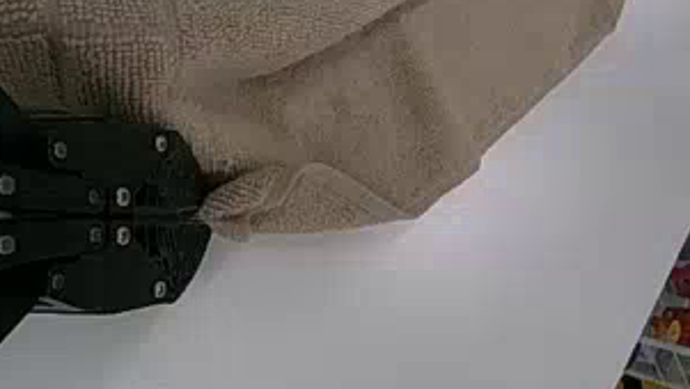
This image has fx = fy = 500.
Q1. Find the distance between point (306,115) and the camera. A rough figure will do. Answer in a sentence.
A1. The range from the camera to point (306,115) is 252 mm.

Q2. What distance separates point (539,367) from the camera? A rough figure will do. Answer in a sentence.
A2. The distance between the lens and point (539,367) is 375 mm.

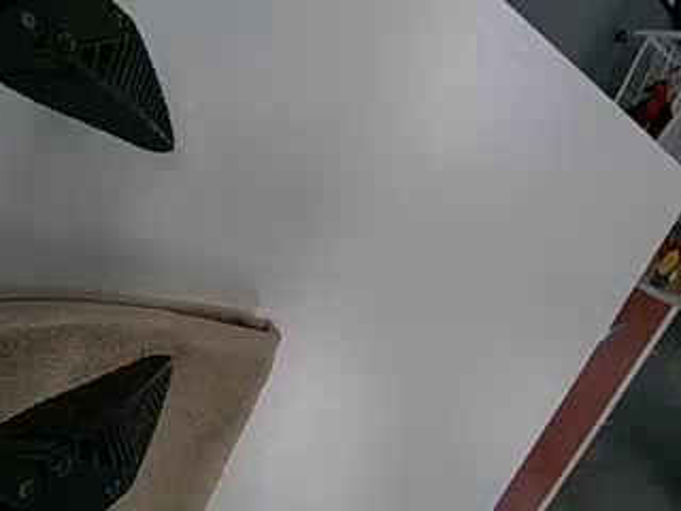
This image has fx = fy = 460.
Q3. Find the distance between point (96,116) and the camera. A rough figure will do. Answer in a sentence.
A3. The range from the camera to point (96,116) is 156 mm.

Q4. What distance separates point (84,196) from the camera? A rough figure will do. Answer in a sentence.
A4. The distance between the lens and point (84,196) is 207 mm.

